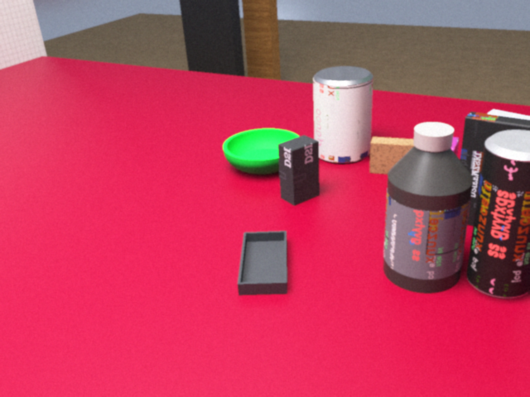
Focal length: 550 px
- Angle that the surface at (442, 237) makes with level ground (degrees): 90
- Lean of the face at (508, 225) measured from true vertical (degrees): 0
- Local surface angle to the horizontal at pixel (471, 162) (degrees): 90
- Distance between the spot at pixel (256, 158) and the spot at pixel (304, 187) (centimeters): 12.5
